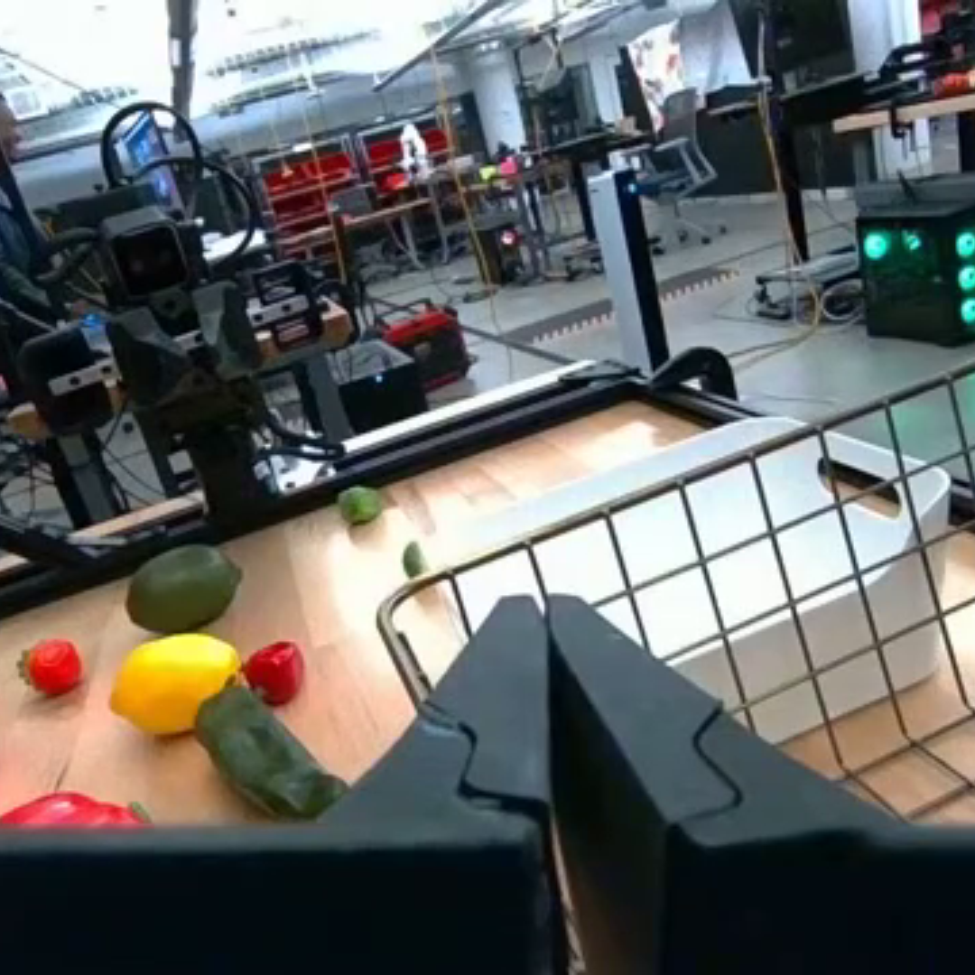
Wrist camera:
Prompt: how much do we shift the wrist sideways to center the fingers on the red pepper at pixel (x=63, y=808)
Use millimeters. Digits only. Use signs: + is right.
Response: -151

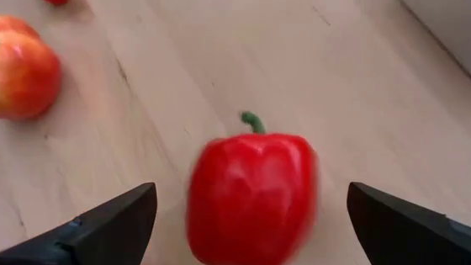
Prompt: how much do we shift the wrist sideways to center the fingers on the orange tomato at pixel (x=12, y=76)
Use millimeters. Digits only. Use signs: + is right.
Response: -173

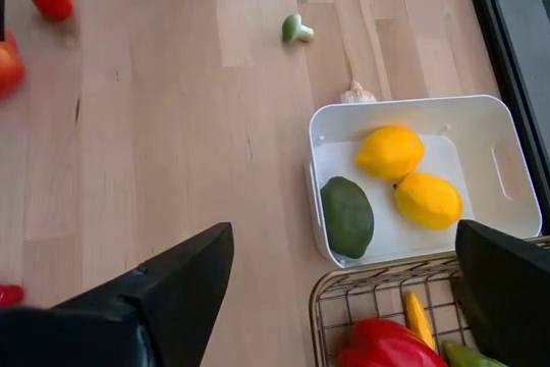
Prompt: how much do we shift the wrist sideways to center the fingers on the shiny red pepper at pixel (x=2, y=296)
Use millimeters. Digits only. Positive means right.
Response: -255

